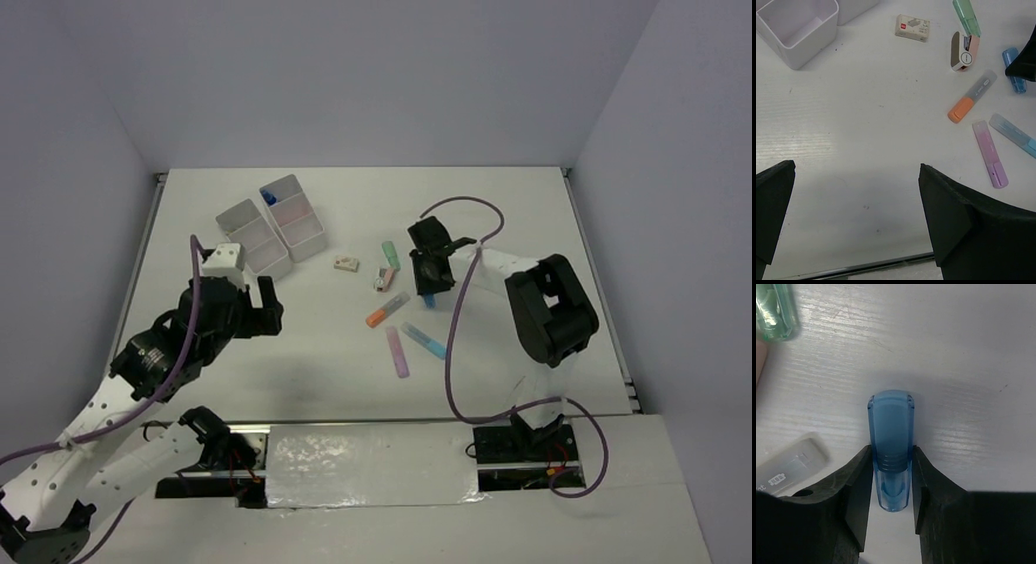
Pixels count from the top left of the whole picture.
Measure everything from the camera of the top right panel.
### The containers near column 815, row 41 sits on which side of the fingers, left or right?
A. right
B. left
B

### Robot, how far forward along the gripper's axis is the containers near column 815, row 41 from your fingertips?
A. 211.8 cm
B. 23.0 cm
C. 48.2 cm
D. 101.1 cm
B

